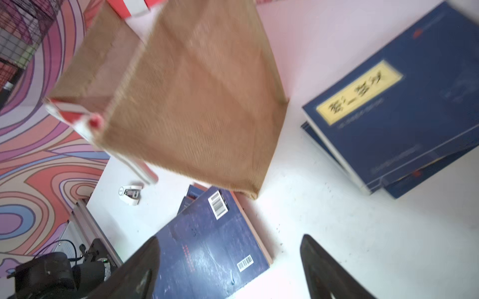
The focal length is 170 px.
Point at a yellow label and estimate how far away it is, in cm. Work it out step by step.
Location: (381, 77)
Opposite edges: (352, 82), (366, 102)
Size in the image = sqrt((366 - 352)^2 + (102 - 82)^2) = 24 px
Real size ≈ 3.1 cm
Depth = focal length * real size / size in the image = 170 * 3.1 / 24 = 22.0 cm
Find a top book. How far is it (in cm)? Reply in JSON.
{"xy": [396, 116], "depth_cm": 19.8}
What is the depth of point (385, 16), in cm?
29.5
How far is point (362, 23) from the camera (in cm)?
31.0
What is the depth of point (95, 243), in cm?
45.4
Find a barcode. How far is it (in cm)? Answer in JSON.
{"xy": [218, 207], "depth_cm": 30.1}
